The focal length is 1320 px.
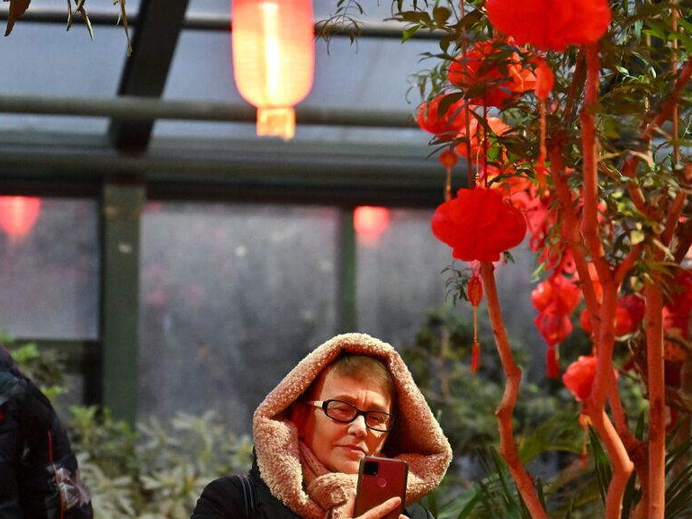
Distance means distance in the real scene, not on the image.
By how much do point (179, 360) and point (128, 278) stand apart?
1.75 feet

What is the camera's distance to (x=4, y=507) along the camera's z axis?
8.67 ft

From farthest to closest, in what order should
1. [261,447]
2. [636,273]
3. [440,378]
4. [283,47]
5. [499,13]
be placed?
1. [440,378]
2. [283,47]
3. [636,273]
4. [261,447]
5. [499,13]

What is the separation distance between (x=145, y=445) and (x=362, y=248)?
1.59 metres

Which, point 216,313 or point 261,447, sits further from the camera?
point 216,313

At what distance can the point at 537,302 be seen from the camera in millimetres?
3487

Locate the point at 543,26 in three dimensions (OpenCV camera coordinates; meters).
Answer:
(0.24, -0.28, 1.57)

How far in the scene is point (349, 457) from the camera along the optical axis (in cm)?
203

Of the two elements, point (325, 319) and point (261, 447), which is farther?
point (325, 319)

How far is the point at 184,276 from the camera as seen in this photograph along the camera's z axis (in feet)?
23.0

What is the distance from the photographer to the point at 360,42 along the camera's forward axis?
256 inches

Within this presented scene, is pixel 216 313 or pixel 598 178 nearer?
pixel 598 178

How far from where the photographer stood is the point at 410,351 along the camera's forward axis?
644 centimetres

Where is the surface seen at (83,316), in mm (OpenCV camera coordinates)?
(-1360, 294, 6857)

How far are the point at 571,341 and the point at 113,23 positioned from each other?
2617 millimetres

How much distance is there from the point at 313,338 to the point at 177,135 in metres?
1.31

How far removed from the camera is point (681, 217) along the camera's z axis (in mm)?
2831

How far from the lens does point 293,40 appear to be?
4472mm

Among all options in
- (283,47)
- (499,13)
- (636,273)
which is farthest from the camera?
(283,47)

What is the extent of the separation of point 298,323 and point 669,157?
4.94 metres

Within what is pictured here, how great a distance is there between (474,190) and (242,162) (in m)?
4.76

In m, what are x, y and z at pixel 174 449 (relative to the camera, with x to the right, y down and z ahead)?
(-0.84, 0.92, 6.42)

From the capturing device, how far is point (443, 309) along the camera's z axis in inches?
257
